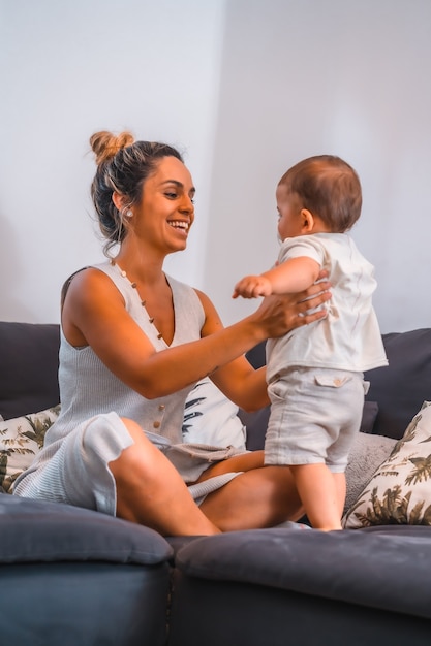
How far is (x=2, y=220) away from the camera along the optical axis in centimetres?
338

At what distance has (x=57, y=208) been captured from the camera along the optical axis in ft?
11.3

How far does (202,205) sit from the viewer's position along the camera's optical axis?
11.6 ft

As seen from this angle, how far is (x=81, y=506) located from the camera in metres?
1.72

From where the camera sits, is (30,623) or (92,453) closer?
(30,623)

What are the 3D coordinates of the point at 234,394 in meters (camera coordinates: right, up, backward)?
(0.05, -0.18, -2.21)

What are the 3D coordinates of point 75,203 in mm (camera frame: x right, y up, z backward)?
(-533, 456, -3453)

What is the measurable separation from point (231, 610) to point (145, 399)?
0.72 meters

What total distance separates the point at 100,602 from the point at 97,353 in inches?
25.7

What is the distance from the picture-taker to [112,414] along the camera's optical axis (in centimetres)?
165

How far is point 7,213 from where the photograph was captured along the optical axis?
11.1ft

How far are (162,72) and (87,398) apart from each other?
6.13ft

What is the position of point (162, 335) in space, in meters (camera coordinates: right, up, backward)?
(-0.13, -0.03, -2.16)

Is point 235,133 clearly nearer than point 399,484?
No

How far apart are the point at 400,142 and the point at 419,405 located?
3.55ft

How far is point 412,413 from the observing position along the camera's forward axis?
243 cm

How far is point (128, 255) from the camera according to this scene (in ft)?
7.14

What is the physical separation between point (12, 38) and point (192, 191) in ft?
4.79

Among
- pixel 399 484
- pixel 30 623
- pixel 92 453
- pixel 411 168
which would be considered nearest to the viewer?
pixel 30 623

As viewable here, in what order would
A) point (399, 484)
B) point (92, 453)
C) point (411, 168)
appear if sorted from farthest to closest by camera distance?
point (411, 168) → point (399, 484) → point (92, 453)

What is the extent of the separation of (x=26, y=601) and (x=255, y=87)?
8.20ft

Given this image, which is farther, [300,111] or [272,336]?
[300,111]

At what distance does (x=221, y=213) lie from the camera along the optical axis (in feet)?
11.5
